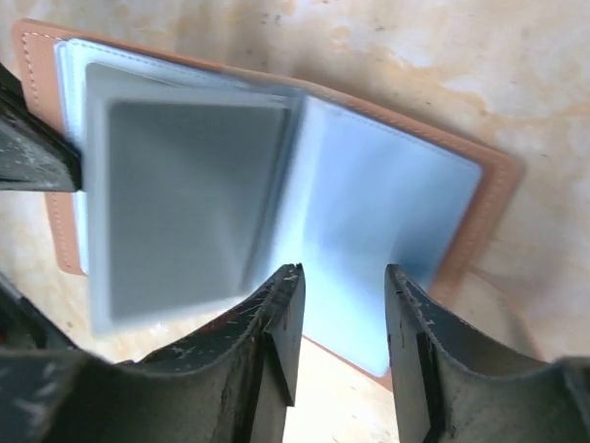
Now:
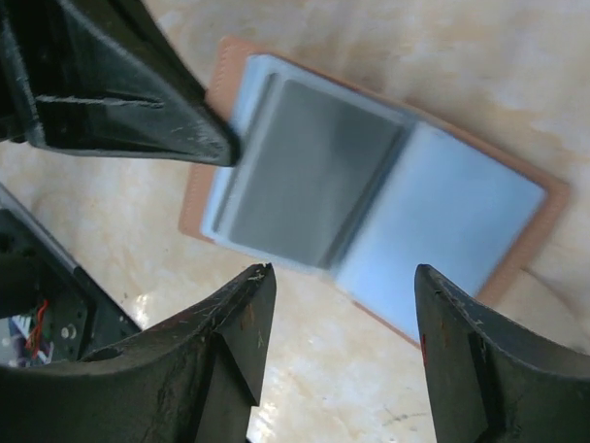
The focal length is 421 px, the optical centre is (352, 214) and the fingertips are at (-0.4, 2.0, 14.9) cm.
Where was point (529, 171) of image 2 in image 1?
[455, 144]
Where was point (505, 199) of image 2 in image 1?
[434, 183]
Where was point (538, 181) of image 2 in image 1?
[468, 155]
